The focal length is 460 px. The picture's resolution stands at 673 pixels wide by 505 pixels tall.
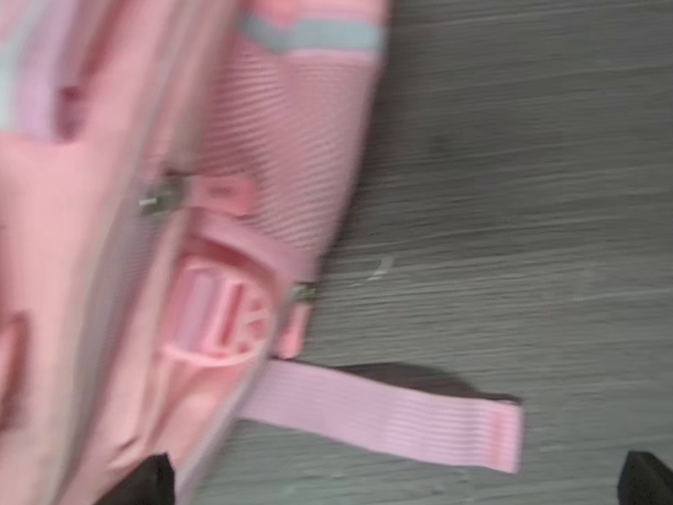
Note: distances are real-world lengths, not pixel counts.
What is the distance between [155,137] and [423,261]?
4.45 inches

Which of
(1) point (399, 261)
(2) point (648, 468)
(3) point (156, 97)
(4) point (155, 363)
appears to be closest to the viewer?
(2) point (648, 468)

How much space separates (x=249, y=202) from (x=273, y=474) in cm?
11.1

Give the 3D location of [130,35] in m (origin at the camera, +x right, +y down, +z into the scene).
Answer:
(-0.063, -0.064, 0.151)

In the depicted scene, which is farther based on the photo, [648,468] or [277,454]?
[277,454]

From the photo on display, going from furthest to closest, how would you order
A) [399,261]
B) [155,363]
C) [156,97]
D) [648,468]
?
1. [399,261]
2. [155,363]
3. [156,97]
4. [648,468]

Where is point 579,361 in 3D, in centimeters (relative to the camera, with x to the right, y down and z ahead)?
(10.4, 4.3, 18.5)

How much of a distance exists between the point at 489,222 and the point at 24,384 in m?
0.18

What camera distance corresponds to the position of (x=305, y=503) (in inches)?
8.16

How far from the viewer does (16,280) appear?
0.543ft

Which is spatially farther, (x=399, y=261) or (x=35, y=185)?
(x=399, y=261)

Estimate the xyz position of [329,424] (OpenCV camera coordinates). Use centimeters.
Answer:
(-0.1, 6.8, 20.5)

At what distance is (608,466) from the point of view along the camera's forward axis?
0.18 m

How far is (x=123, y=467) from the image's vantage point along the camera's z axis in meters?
0.18

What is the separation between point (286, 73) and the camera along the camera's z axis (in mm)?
176

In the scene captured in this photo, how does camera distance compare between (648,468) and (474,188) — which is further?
(474,188)

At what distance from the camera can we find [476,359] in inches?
7.65

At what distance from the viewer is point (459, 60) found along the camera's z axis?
20.4cm

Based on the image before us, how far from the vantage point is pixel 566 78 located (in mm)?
193

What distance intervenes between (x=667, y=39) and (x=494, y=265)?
0.421ft

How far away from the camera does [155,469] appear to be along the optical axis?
0.10 m

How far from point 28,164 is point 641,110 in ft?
0.77
